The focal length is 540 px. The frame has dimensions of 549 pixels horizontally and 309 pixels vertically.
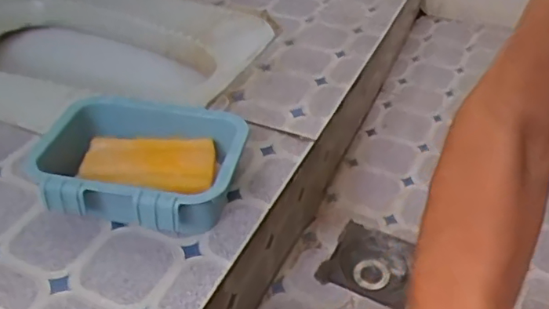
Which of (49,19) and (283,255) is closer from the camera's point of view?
(283,255)

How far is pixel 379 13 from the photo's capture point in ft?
2.698

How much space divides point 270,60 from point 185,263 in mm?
339

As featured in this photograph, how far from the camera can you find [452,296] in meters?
0.300

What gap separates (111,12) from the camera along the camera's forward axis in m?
0.860

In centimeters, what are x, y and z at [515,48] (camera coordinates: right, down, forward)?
(13.9, -6.1, 31.3)

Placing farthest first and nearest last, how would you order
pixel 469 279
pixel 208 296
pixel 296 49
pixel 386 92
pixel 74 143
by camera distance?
pixel 386 92
pixel 296 49
pixel 74 143
pixel 208 296
pixel 469 279

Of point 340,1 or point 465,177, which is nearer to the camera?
point 465,177

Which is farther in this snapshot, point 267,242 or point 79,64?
point 79,64

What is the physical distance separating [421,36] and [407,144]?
29.4cm

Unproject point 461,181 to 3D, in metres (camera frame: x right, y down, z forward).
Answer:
(0.111, 0.016, 0.323)

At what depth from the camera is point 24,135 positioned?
1.893ft

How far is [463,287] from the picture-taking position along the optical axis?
30.1 centimetres

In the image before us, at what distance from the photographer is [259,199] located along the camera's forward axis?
20.01 inches

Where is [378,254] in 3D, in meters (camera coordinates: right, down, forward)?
(0.118, 0.114, 0.616)

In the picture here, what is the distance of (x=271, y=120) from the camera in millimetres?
616

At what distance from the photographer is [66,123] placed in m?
0.522

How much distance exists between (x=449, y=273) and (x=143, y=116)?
0.330 meters

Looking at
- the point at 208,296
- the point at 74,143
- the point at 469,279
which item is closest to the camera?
the point at 469,279

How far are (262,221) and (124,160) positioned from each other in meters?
0.138

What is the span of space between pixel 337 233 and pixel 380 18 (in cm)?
35.5

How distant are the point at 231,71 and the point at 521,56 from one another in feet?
1.486

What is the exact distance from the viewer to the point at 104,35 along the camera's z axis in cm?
89.5
